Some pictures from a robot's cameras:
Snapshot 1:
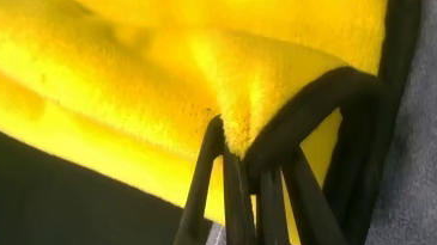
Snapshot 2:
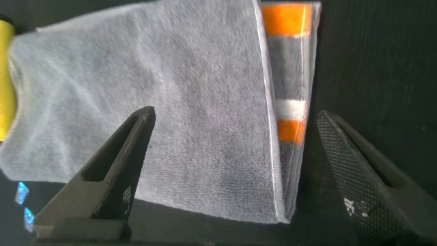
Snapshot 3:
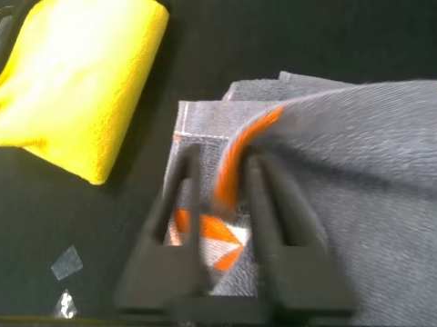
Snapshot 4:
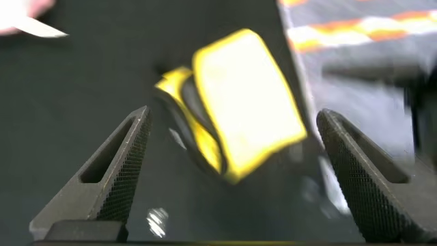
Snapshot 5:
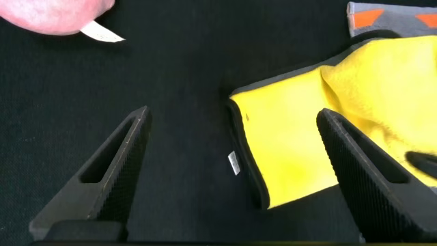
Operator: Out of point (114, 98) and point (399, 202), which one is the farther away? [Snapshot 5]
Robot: Point (114, 98) is further away.
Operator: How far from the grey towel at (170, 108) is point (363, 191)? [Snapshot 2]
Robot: Estimated: 0.153 m.
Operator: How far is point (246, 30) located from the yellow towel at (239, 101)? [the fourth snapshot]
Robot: They're about 0.136 m apart.
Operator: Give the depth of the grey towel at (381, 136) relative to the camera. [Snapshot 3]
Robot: Roughly 0.109 m.
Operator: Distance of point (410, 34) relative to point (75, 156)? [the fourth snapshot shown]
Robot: About 0.549 m, straight-line.
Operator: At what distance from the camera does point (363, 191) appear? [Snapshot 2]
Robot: Looks like 0.085 m.
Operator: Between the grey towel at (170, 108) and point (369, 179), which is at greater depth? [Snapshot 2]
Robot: I'd go with the grey towel at (170, 108).
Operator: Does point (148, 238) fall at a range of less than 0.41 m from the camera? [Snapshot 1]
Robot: Yep
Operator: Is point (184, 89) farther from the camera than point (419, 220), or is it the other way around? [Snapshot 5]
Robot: The farther one is point (184, 89).
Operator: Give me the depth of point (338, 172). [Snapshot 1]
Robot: Looks like 0.152 m.
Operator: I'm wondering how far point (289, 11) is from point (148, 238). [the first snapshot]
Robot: Just about 0.131 m.
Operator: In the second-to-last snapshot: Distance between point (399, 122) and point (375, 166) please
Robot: Straight line: 0.347 m.
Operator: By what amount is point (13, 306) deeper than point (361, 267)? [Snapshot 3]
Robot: It's 0.116 m farther away.
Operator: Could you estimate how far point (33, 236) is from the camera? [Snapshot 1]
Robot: Its depth is about 0.231 m.
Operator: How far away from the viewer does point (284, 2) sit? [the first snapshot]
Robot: About 0.157 m from the camera.
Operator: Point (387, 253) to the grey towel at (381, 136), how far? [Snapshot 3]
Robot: Somewhere around 0.048 m.
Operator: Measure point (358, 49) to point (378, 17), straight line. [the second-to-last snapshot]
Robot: Straight line: 0.076 m.
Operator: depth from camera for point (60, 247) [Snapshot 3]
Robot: 0.240 m or so.
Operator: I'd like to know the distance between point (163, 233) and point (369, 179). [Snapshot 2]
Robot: Estimated: 0.181 m.
